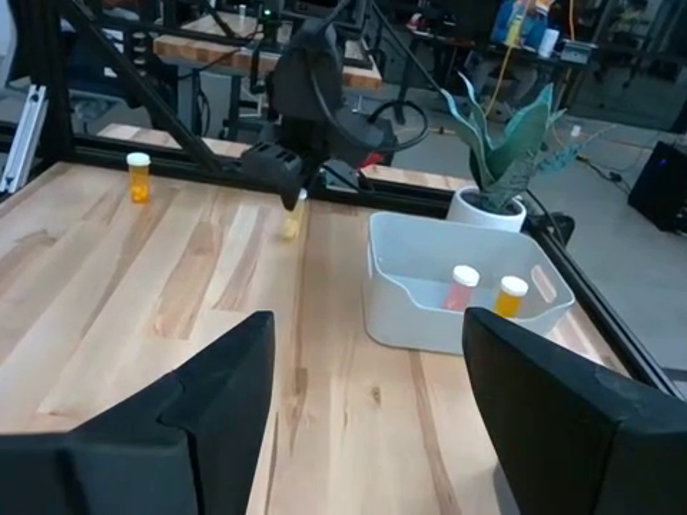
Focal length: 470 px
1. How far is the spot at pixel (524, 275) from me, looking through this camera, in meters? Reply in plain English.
Measured from the camera, the spot at pixel (524, 275) is 0.528 meters away.
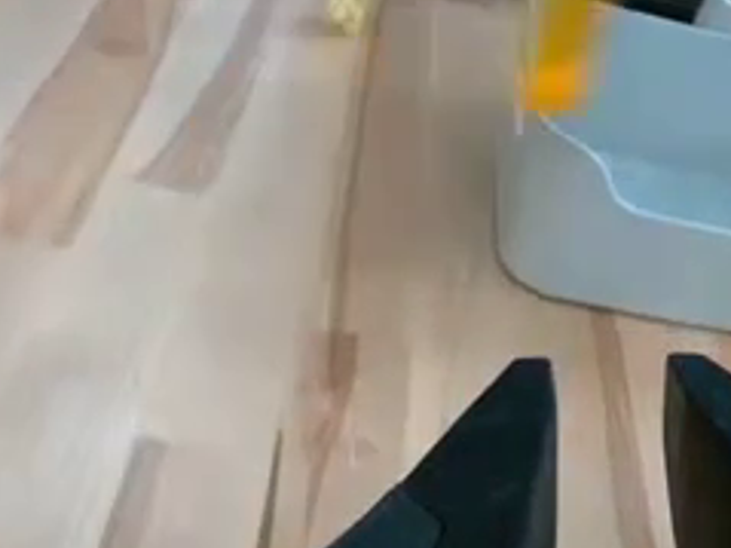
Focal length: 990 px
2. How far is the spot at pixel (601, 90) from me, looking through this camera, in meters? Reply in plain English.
Measured from the camera, the spot at pixel (601, 90) is 0.486 meters away.
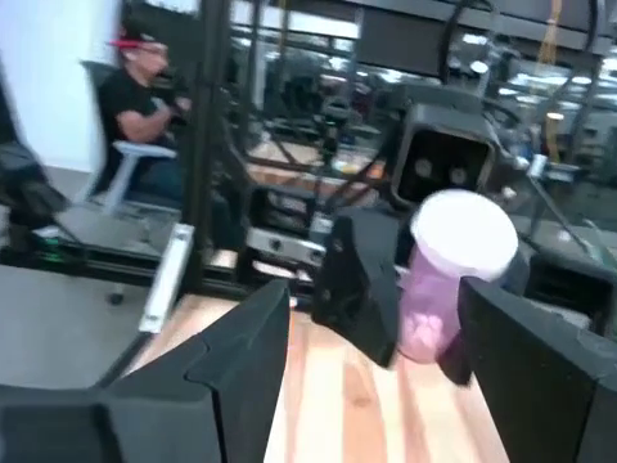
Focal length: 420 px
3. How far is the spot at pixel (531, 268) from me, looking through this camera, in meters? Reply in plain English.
Measured from the camera, the spot at pixel (531, 268) is 0.189 meters away.
